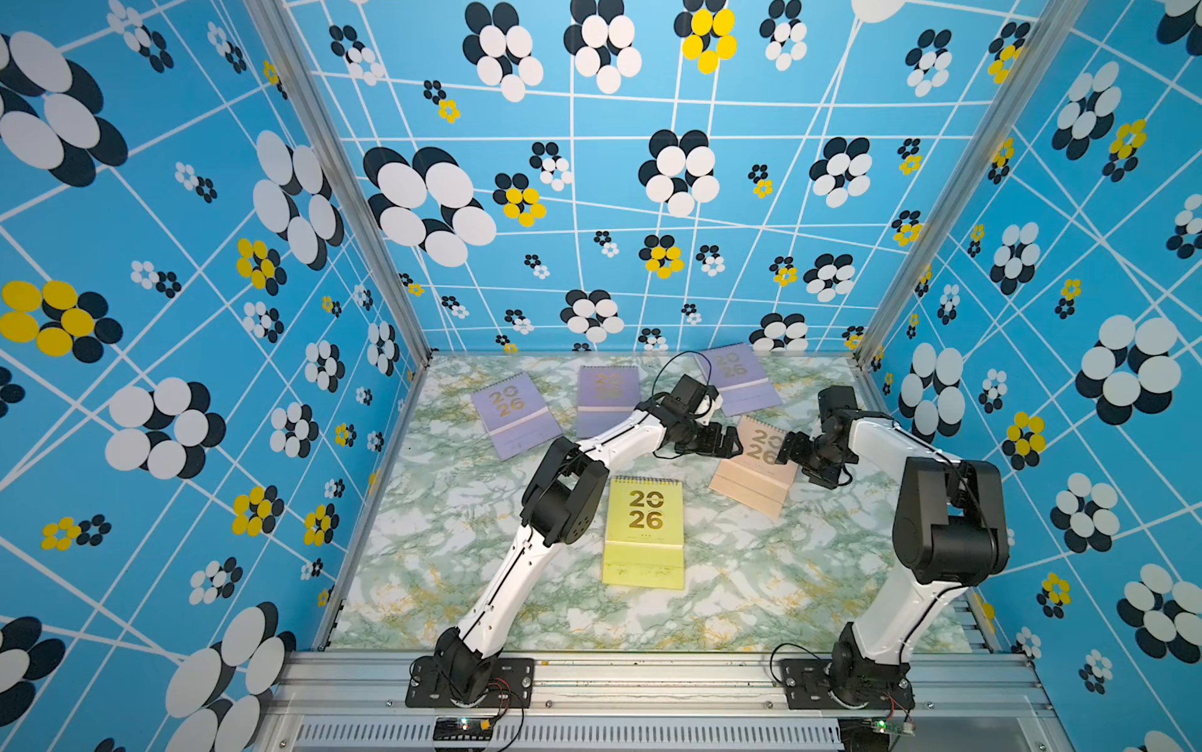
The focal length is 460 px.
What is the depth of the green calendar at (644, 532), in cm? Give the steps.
True size: about 15.5 cm
Edges: (605, 531), (683, 534)
Size in the image = sqrt((683 - 605)^2 + (534 - 531)^2) = 78 px
Distance = focal length * true size / size in the image = 460 * 15.5 / 78 = 91.4 cm
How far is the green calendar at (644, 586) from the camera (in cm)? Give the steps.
True size: about 15.3 cm
Edges: (603, 584), (685, 589)
Size in the image = sqrt((685 - 603)^2 + (589 - 584)^2) = 82 px
Distance = focal length * true size / size in the image = 460 * 15.3 / 82 = 85.8 cm
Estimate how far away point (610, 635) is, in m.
0.803
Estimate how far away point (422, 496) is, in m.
0.976
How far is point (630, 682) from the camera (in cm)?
76.8
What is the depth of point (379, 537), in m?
0.922
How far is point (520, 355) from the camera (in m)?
1.246
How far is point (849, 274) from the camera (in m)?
1.081
